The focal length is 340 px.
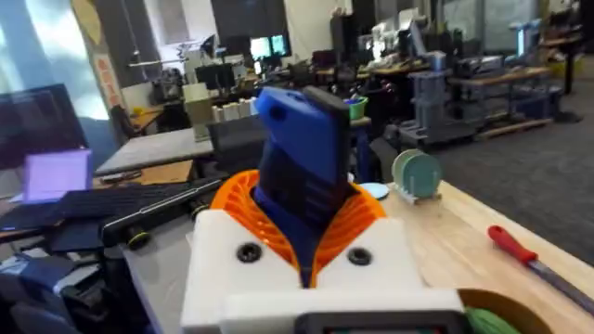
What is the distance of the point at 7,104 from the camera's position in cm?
164.3

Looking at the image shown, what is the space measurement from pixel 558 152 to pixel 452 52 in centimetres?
170.5

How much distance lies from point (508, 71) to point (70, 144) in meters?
4.502

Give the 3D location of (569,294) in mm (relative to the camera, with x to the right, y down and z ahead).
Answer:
(419, 208, 529)

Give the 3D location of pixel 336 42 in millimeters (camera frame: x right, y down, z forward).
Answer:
(581, -1980, 5613)

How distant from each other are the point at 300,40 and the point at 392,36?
68.36 inches

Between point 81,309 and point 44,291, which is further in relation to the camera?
point 44,291

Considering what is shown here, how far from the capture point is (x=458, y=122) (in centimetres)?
413.0

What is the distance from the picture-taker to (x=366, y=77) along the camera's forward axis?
14.827ft

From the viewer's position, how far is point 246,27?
18.691 ft

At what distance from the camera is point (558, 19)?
4575 millimetres

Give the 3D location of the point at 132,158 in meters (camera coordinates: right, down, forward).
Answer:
(-1.209, -0.026, 2.430)

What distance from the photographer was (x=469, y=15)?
5.021 m

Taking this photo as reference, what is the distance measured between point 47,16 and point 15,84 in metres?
0.612

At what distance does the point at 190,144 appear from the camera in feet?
8.547

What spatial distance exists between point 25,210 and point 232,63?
4.037m

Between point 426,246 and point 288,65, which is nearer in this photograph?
point 426,246

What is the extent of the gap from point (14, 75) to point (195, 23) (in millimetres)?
3299

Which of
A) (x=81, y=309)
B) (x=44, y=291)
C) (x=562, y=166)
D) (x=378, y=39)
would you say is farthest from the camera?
(x=378, y=39)

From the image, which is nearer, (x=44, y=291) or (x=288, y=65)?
(x=44, y=291)

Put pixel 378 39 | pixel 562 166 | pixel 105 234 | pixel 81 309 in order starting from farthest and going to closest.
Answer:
pixel 378 39
pixel 562 166
pixel 81 309
pixel 105 234

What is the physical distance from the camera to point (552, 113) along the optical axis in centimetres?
444.7

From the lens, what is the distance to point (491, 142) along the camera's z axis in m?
3.984
